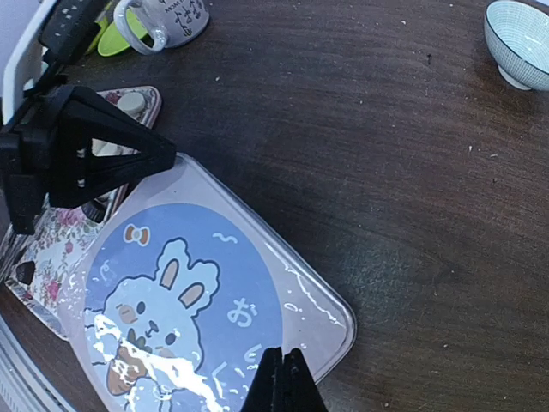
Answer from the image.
Please report the distance between the lens and the spot at [385, 156]. [metres]
0.226 m
For this image, determine the depth of the spot at [256, 220]. [metres]
0.174 m
From where this photo was taken, how far away is the spot at [465, 76]? [metres]
0.231 m
Estimate the camera's range to the spot at [218, 249]. [metres]
0.174 m
